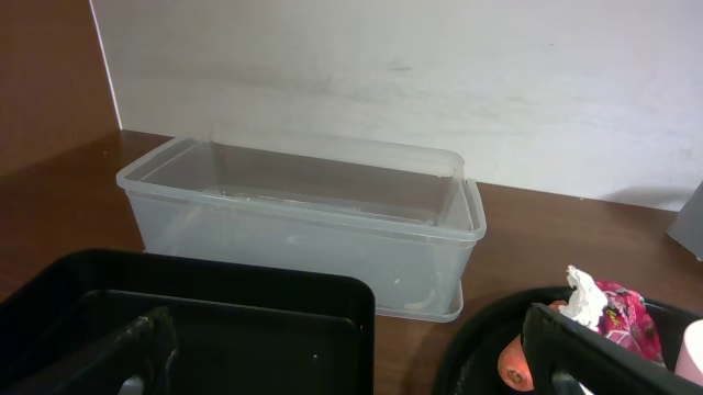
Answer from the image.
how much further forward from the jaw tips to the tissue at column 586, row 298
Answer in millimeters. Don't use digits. One hundred sixty-one millimetres
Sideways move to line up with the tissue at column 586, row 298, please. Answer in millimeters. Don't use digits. Right one hundred ninety-eight millimetres
